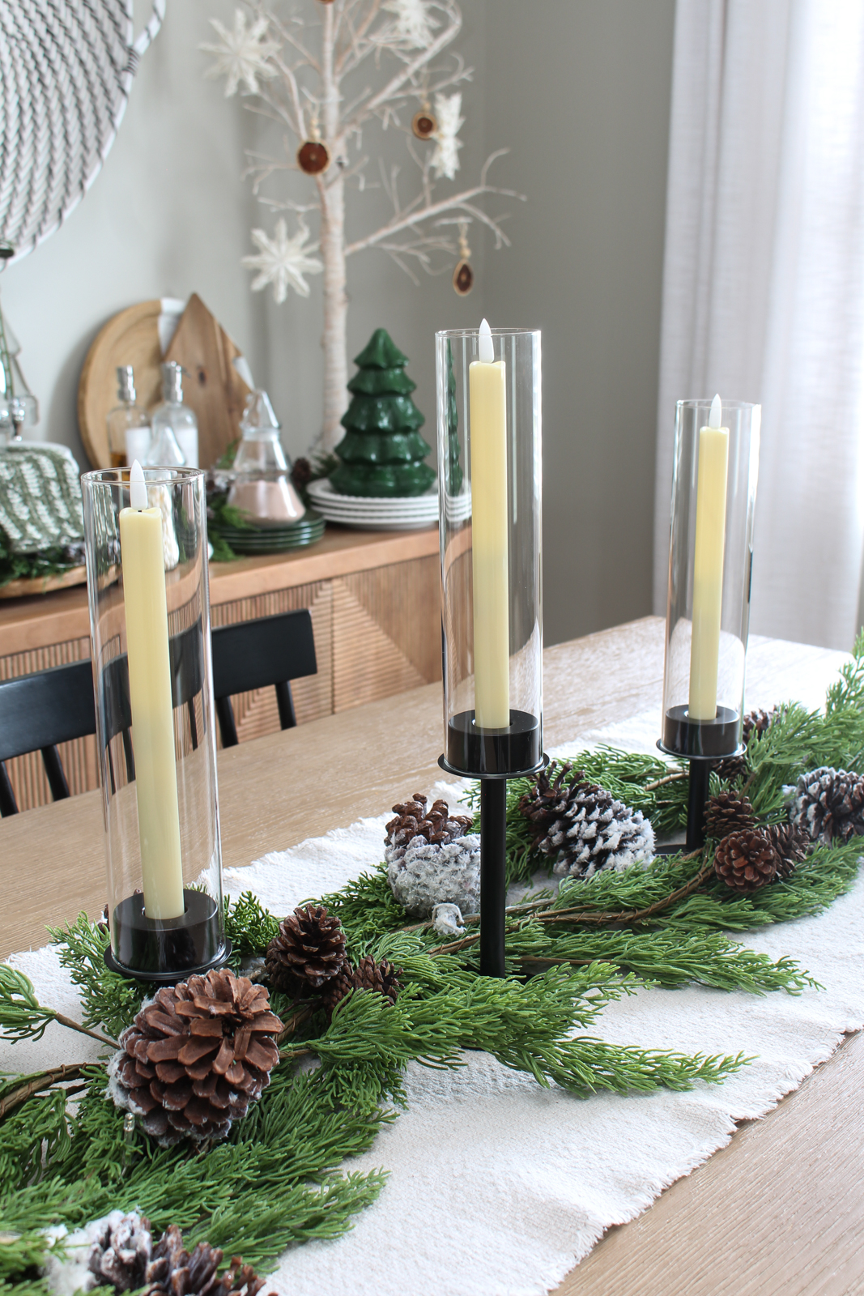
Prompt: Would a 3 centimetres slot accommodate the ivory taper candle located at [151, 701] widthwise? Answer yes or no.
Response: yes

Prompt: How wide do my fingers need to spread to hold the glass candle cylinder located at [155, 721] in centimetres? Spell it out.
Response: six centimetres

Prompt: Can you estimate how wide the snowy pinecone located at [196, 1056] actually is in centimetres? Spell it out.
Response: ten centimetres

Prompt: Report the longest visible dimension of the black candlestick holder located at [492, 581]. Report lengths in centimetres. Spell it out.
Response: forty centimetres

